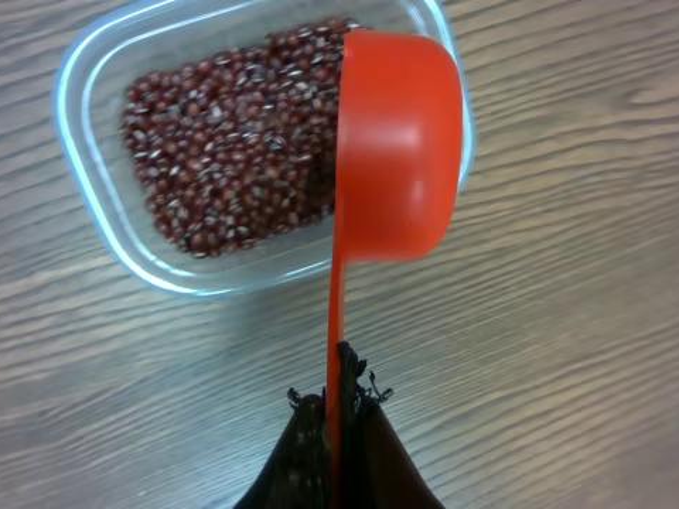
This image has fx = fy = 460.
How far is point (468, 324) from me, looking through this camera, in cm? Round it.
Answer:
around 29 centimetres
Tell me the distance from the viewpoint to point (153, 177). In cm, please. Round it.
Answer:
around 20 centimetres
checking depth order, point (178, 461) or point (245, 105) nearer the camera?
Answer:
point (245, 105)
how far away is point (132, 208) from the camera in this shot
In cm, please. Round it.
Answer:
around 19 centimetres
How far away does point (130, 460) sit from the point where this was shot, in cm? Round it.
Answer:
around 27 centimetres
